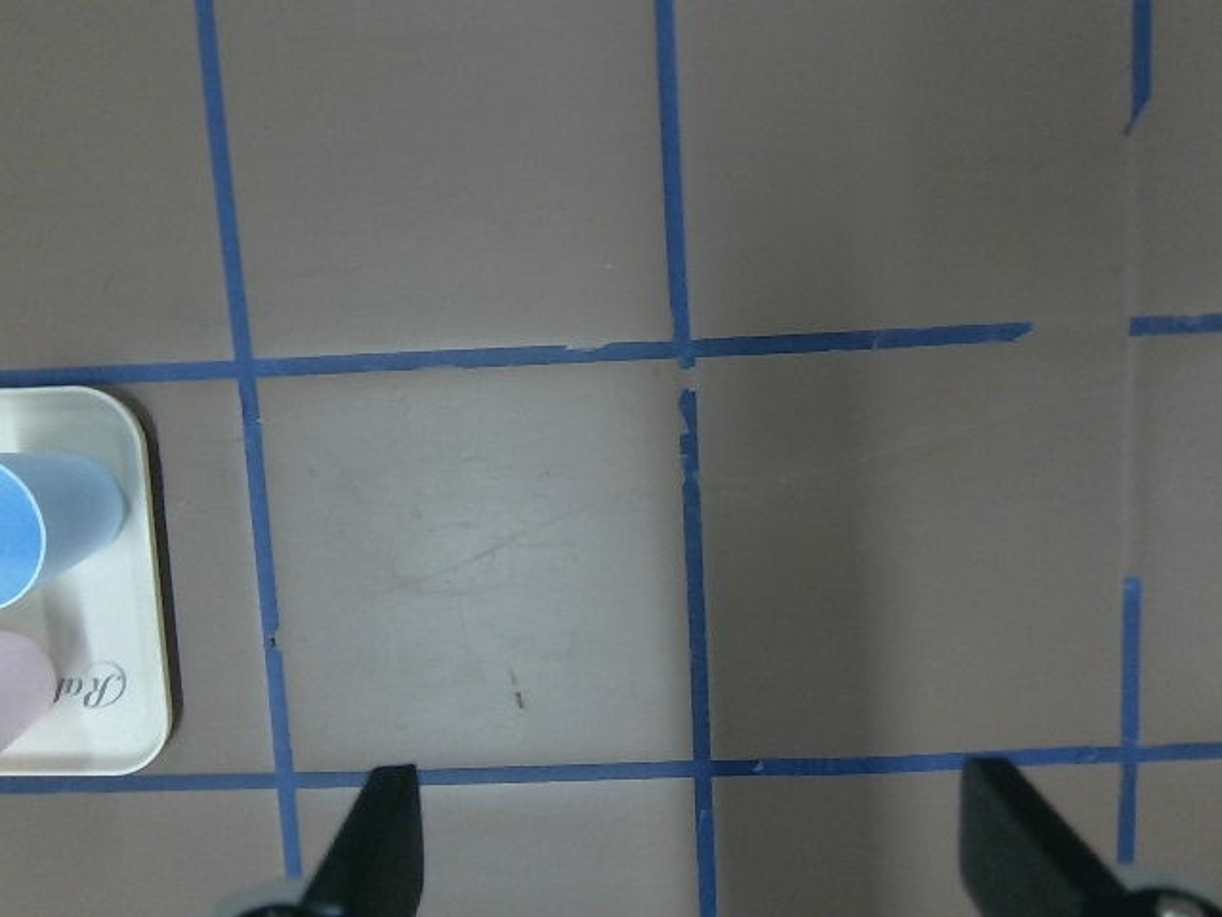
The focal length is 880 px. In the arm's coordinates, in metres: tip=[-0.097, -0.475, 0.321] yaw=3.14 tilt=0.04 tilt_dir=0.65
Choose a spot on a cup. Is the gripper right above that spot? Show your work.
Cup: pixel (62, 497)
Spot straight below the gripper: (655, 490)
Gap right in the image ≈ -0.287 m
Gap up in the image ≈ 0.010 m
Image right, in the arm's axes = (cos(yaw), sin(yaw)) = (cos(3.14), sin(3.14)) = (-1.000, 0.002)
Image up, in the arm's axes = (-sin(yaw), cos(yaw)) = (-0.002, -1.000)
Move = gap right × image right + gap up × image up = -0.287 × (-1.000, 0.002) + 0.010 × (-0.002, -1.000) = (0.287, -0.011) m
Goal = tip + move = (-0.097, -0.475) + (0.287, -0.011) = (0.190, -0.486) m
Distance to move = √(0.287² + (-0.011)²) = 0.287 m
Lined up (within 0.02 m)? 0.287 ≥ 0.02, so no
